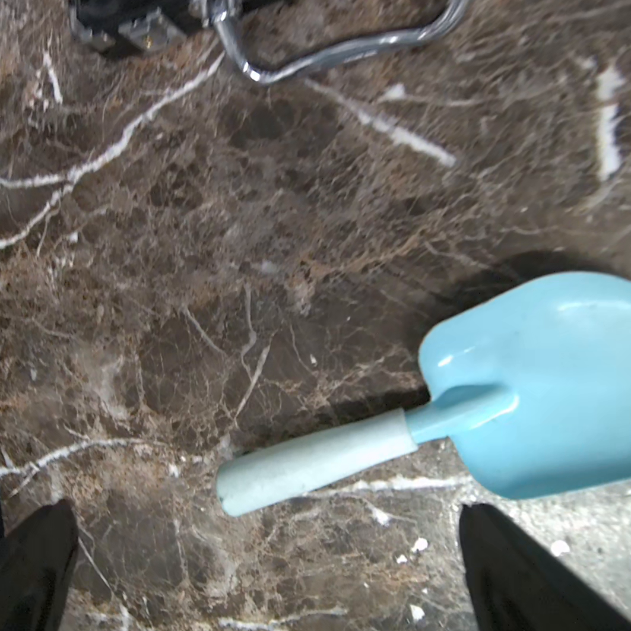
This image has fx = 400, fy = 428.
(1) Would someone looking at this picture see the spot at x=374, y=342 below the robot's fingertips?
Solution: No.
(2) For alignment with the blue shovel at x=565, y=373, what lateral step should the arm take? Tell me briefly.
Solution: 116 mm to the right, approximately.
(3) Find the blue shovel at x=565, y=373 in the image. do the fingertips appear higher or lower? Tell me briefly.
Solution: The fingertips are lower in the image.
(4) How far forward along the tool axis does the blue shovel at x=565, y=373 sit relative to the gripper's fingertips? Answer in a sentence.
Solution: I'd say 61 mm.
